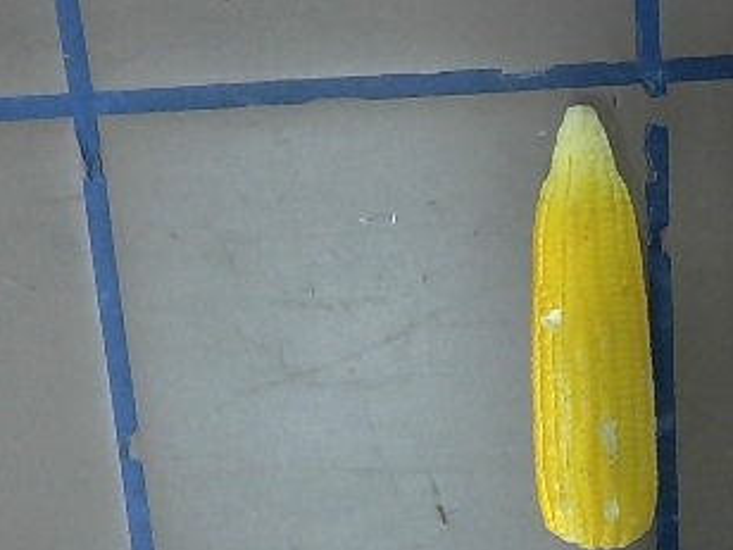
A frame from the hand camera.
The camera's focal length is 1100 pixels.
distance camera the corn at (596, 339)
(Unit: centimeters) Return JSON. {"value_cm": 42.6}
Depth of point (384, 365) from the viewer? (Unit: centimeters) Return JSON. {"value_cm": 49.0}
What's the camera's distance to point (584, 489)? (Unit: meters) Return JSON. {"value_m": 0.439}
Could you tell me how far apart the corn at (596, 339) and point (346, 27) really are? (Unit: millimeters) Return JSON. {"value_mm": 164}
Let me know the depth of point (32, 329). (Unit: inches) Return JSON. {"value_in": 20.0}
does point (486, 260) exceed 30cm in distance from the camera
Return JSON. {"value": true}
